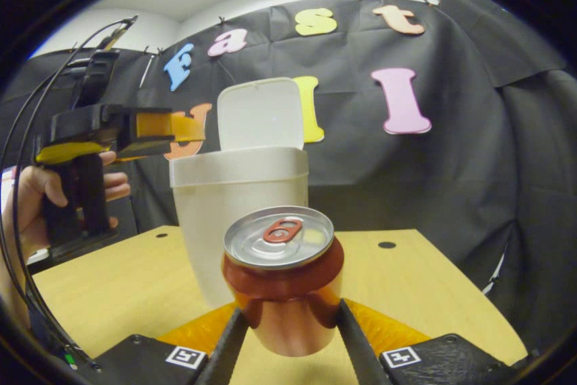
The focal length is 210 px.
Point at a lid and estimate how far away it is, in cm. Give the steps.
Location: (279, 237)
Edge pixels: (224, 238), (332, 238)
Span in pixels = 332 - 224 = 108 px
Real span ≈ 5.1 cm
Distance = focal length × real span / span in pixels = 210 × 5.1 / 108 = 9.9 cm
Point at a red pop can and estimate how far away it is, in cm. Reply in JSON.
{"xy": [282, 263], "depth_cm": 8.1}
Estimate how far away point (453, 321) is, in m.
0.219
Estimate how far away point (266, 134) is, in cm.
42.9
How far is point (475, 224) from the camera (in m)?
0.572
